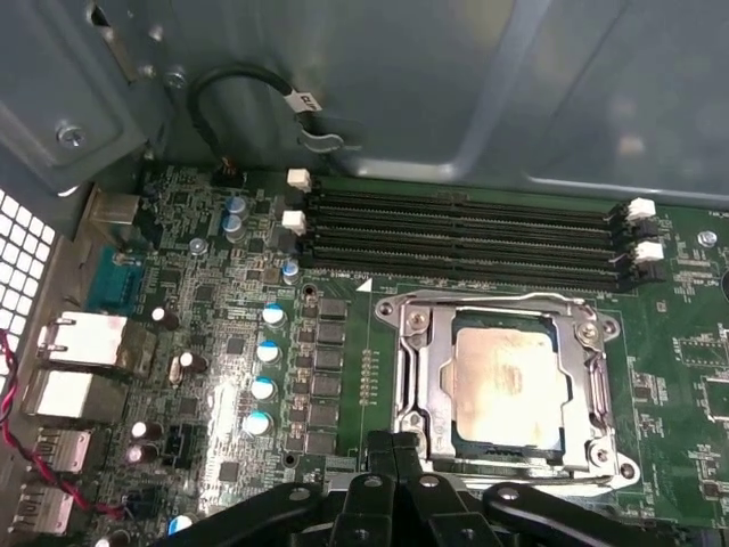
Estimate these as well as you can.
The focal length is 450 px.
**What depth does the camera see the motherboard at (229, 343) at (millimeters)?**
179 mm or so.

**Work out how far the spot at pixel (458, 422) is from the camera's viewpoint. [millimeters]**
Its depth is about 166 mm.

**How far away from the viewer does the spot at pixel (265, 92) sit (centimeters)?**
Close to 16.6 cm.

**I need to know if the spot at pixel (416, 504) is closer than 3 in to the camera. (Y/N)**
N

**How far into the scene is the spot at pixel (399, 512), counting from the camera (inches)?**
About 4.5 in.

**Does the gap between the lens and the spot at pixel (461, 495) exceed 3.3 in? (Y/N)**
Y

